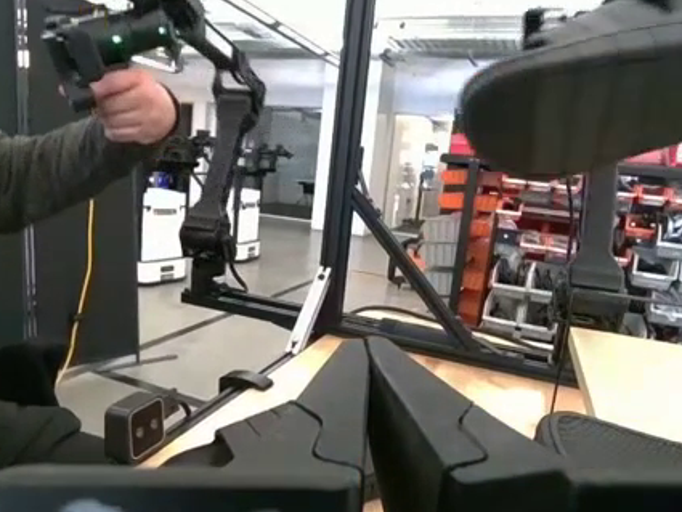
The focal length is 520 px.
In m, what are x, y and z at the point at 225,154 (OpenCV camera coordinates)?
(-0.188, -0.163, 0.835)

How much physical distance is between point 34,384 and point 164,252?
9.375 feet

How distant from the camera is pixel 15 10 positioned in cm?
186.8

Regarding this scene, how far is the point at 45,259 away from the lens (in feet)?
6.76

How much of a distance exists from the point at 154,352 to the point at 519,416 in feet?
7.69

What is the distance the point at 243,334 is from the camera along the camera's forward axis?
3.01 metres

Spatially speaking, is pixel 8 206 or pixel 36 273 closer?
pixel 8 206

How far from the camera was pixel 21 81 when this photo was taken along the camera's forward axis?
1914mm

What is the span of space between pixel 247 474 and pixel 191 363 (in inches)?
103.65

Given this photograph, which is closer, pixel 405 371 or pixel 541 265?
pixel 405 371

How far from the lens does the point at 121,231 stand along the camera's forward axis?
2.34 metres

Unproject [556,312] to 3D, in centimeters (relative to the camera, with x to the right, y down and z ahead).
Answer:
(29.0, 7.7, 71.7)

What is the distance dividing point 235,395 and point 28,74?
1938 mm

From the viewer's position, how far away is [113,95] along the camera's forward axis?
49.4 centimetres

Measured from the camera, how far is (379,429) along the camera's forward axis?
3.40 inches

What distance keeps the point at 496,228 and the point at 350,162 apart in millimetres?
1712

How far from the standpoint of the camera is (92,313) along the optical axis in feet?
7.41

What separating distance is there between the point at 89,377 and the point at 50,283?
461mm

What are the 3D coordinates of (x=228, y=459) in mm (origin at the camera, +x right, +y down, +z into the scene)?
(-83, 149, 371)

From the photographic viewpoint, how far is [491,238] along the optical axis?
2351 millimetres

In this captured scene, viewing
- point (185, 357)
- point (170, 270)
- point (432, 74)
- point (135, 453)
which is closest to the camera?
point (135, 453)

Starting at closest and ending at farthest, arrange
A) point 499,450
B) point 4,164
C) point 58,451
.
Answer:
point 499,450 < point 4,164 < point 58,451

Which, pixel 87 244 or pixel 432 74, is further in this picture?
pixel 432 74
